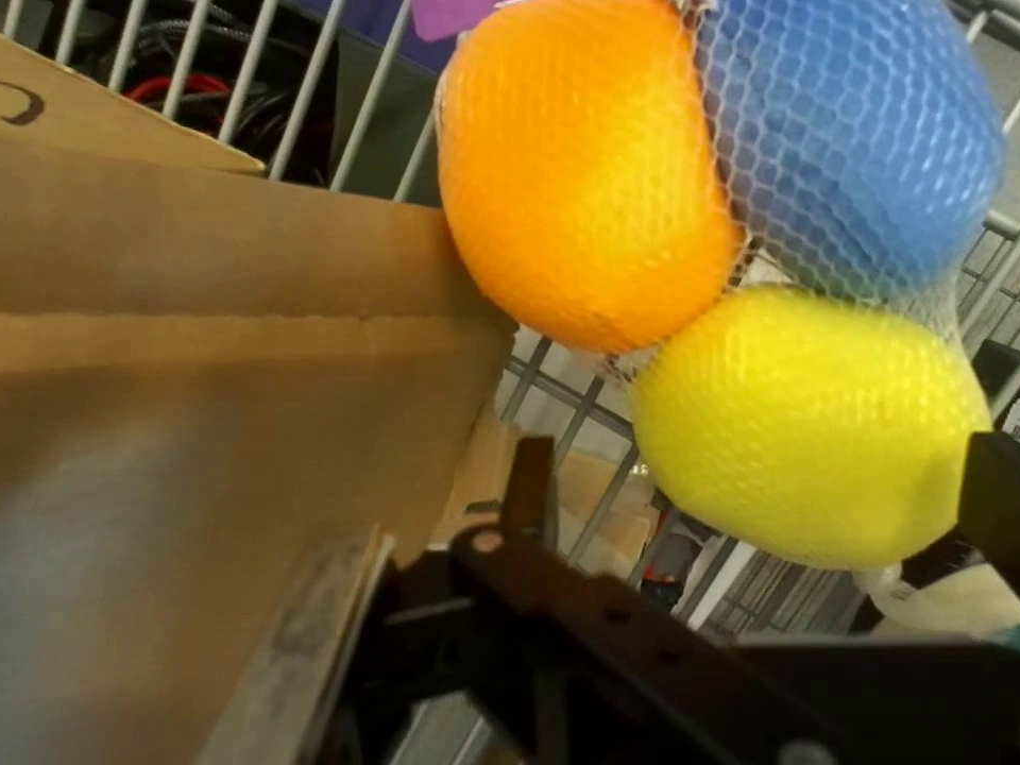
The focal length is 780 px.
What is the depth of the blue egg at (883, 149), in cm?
15.7
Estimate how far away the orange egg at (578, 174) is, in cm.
18.0
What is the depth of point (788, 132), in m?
0.154
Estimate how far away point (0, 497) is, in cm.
12.9
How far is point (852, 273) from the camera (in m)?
0.165
